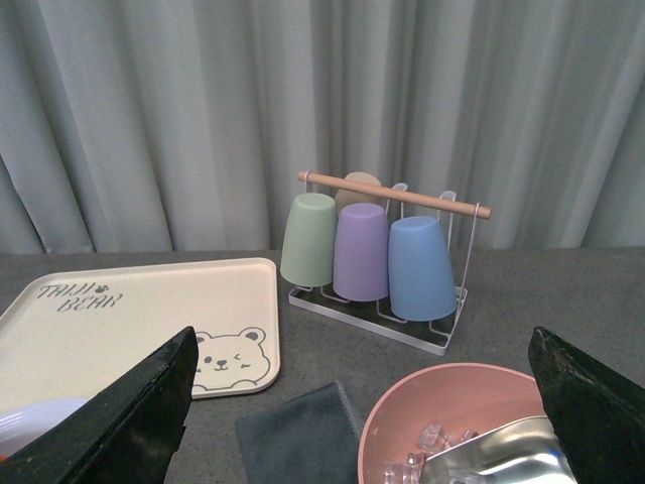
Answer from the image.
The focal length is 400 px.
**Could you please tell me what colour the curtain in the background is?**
Light grey.

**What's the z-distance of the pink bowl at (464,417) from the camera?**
35.7 cm

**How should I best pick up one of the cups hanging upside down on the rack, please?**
Grip its sides gently and lift it off.

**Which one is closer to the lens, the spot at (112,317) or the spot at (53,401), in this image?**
The spot at (53,401)

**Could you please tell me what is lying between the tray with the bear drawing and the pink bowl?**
A dark grey cloth is lying between the tray and the pink bowl.

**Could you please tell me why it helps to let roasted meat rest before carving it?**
Resting lets the juices settle back into the meat, so it stays moister when it is cut.

